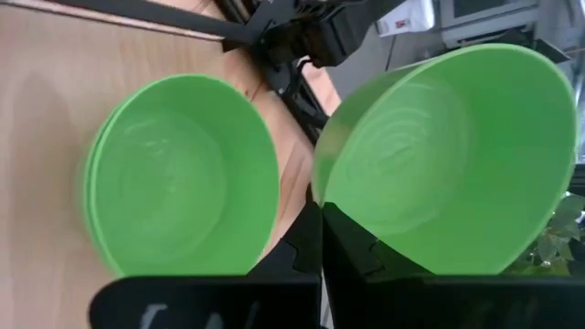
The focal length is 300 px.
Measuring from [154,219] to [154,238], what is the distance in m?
0.011

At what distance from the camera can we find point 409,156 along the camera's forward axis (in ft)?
0.542

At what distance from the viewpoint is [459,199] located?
0.572ft

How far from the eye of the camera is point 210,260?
0.180 metres

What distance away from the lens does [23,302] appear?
135mm

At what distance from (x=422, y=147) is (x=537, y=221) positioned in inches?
2.64

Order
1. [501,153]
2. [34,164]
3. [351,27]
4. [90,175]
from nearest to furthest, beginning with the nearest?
[90,175], [34,164], [501,153], [351,27]

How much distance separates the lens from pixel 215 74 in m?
0.231

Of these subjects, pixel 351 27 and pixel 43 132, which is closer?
pixel 43 132

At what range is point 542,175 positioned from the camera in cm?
15.1

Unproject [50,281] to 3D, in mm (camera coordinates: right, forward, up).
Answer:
(-120, 144, -56)

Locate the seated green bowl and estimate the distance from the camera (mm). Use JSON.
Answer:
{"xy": [178, 174], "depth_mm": 177}

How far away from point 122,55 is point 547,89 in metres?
0.217

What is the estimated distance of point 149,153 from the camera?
16.1cm

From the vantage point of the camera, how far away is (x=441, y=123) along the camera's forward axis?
0.527 ft

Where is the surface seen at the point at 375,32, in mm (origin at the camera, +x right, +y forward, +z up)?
(991, 3633, 1667)

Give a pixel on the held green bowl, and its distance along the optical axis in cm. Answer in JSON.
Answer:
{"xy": [447, 160], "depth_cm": 17.1}

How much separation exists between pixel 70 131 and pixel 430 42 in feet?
21.151

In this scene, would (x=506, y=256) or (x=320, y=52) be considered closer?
(x=506, y=256)
